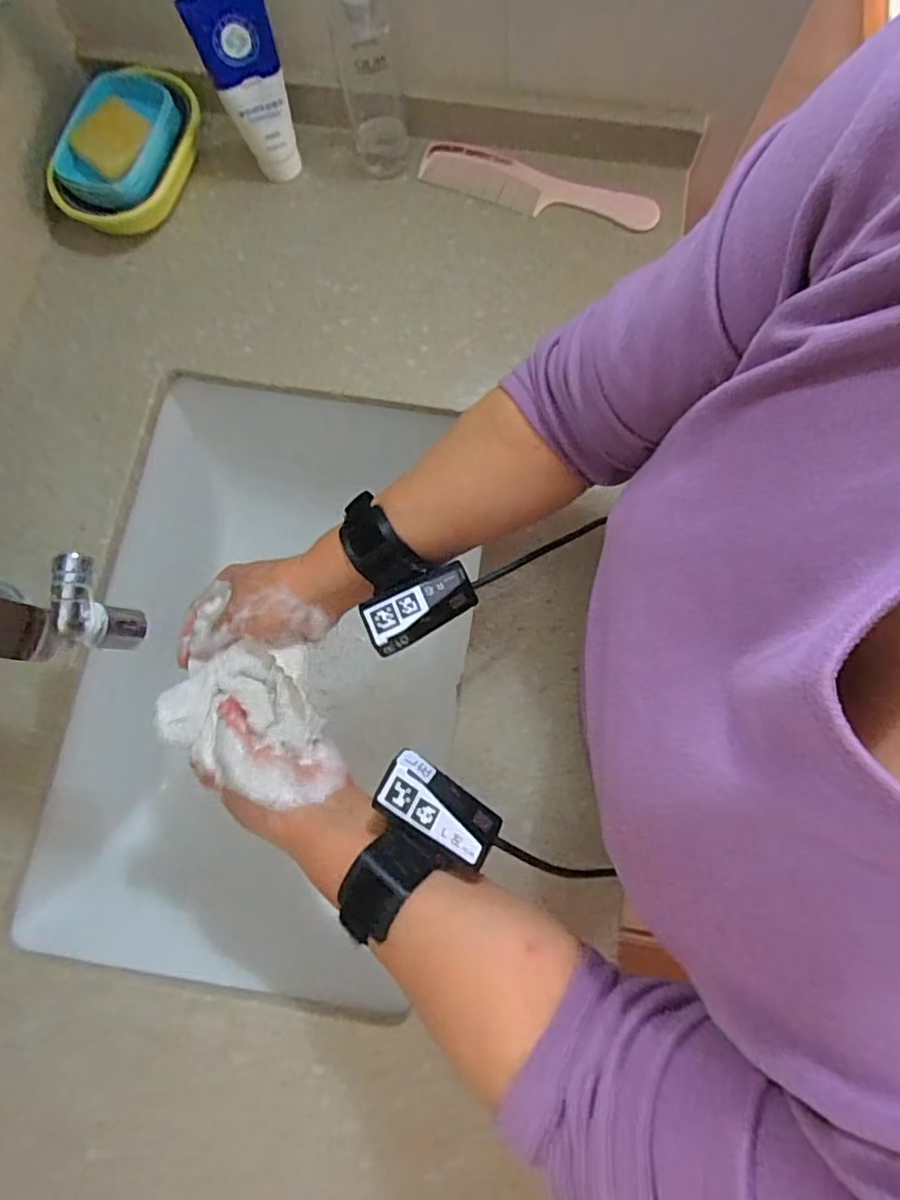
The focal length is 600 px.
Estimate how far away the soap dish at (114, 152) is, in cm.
53.9
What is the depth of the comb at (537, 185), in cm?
54.4
